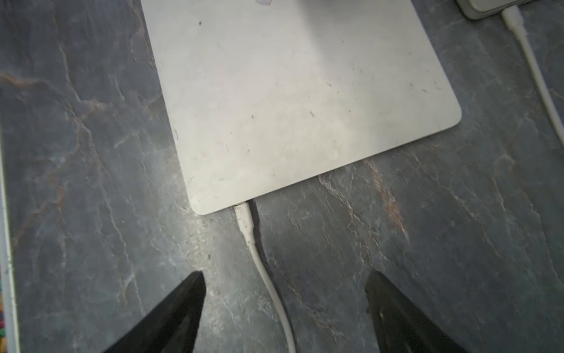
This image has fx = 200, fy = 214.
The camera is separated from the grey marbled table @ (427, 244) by 0.147 meters.
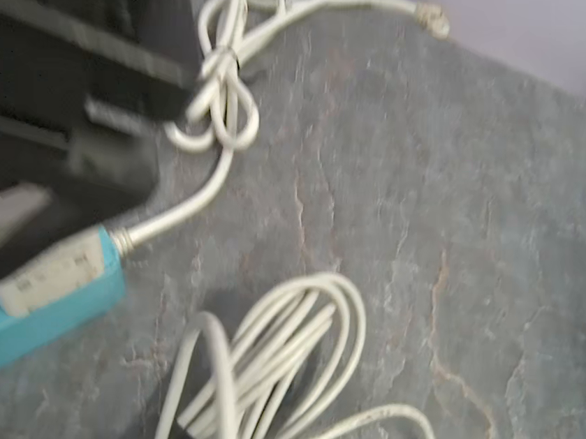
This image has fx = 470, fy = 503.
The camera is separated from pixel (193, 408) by 0.200 meters.
